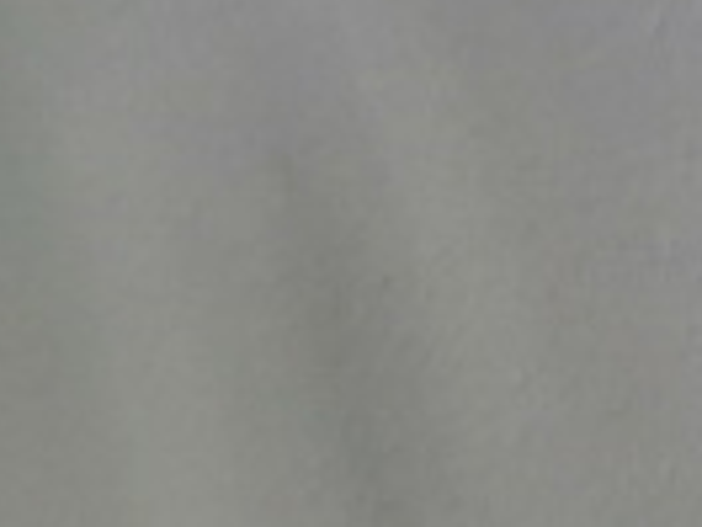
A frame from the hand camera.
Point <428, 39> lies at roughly 9.7 inches from the camera.
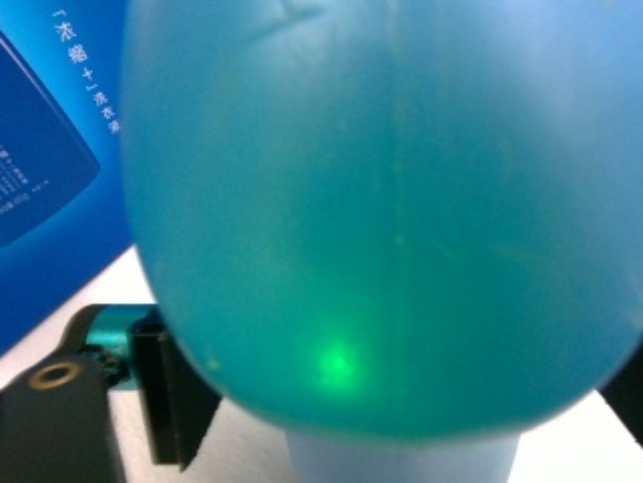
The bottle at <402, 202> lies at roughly 1.9 inches from the camera.
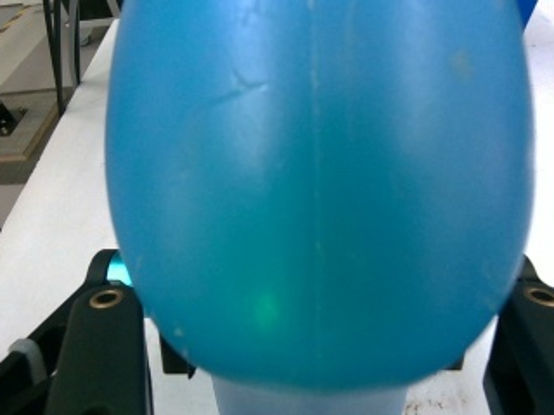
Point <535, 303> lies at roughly 2.9 inches from the camera.
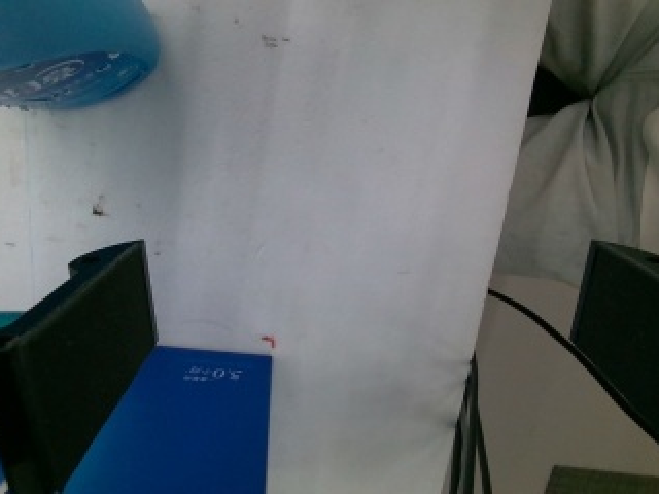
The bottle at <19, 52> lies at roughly 5.6 inches from the camera.
